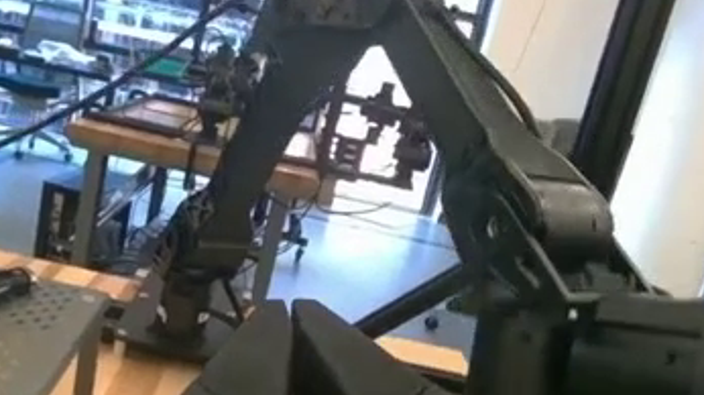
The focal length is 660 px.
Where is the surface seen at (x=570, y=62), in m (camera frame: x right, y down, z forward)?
(1.261, -0.799, 4.191)

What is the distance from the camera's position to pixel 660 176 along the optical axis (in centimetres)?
406.8

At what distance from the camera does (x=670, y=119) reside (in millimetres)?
4047

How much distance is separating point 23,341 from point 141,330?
0.31 metres

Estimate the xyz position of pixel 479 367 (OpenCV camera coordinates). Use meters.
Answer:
(0.064, 0.088, 0.356)

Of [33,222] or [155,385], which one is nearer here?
[155,385]

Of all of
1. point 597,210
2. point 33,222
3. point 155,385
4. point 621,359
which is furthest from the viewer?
point 33,222

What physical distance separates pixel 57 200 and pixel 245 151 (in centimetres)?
201.3

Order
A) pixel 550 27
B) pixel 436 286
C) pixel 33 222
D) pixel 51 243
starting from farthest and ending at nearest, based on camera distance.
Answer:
pixel 550 27
pixel 33 222
pixel 51 243
pixel 436 286

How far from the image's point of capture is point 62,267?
81.1 centimetres

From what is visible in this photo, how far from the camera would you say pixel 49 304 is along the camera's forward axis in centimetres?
41.5

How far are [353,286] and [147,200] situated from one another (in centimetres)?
113.5

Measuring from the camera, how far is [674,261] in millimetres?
4069

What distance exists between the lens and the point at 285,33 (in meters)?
0.52

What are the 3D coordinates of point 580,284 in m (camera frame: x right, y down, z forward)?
(0.106, 0.041, 0.334)

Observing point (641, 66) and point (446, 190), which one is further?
point (641, 66)

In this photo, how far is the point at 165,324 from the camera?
676 millimetres

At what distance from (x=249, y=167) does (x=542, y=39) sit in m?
3.95

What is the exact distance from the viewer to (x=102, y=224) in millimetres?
2040

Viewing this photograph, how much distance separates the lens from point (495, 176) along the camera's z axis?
0.36 m

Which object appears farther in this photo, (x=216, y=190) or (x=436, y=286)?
(x=436, y=286)

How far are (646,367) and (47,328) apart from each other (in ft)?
1.06

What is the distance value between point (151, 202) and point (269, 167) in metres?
2.41
